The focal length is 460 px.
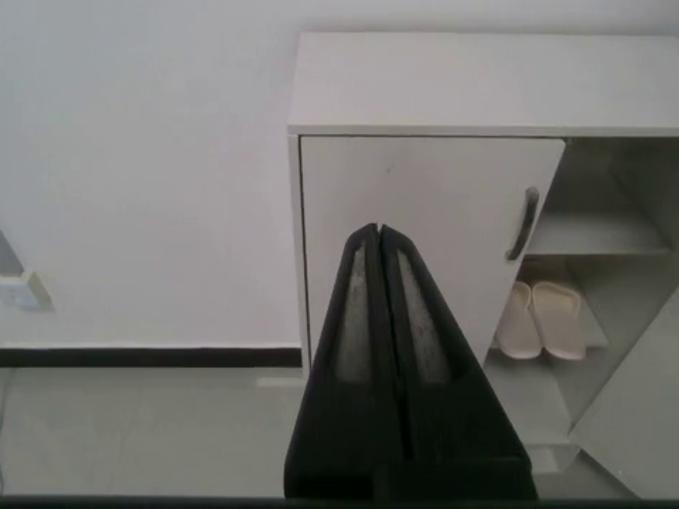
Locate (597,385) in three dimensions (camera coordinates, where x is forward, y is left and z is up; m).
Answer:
(0.741, -0.413, -0.210)

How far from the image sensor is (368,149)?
39.0cm

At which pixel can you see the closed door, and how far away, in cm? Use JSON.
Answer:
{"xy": [426, 228], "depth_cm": 45.0}

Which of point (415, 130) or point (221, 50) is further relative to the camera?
point (221, 50)

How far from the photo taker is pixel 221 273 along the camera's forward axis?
2.825 feet

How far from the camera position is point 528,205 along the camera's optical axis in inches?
16.96

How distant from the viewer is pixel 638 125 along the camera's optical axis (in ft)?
1.283

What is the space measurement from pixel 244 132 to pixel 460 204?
369 mm

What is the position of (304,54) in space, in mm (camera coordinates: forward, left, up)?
(494, 37, 211)

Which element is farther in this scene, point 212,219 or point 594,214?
point 212,219

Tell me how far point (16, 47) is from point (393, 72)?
490 mm

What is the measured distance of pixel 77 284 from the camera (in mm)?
874

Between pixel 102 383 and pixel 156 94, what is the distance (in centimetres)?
67.2

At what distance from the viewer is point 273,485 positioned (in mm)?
858

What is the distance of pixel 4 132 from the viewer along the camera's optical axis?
66.7 centimetres

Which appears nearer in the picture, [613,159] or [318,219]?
[318,219]

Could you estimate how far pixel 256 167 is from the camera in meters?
0.711
